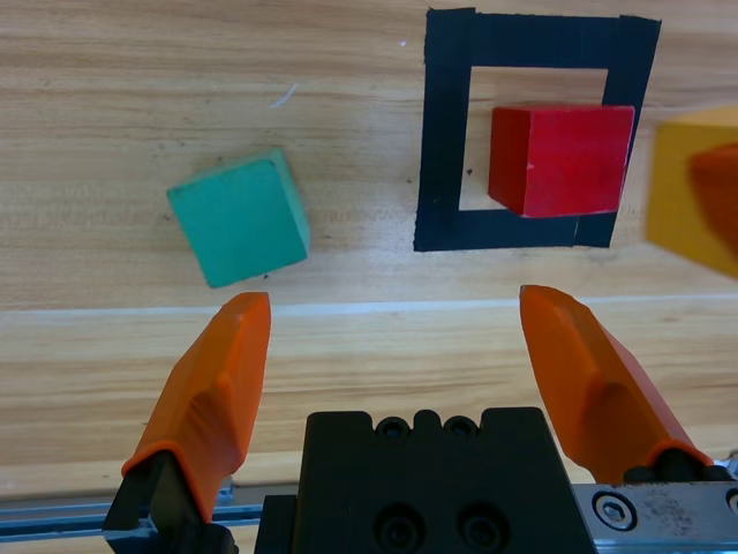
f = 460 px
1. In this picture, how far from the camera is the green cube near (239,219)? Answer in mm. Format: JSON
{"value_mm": 165}
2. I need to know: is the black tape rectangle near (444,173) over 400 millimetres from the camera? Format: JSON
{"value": false}
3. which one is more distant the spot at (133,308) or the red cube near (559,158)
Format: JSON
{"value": "spot at (133,308)"}
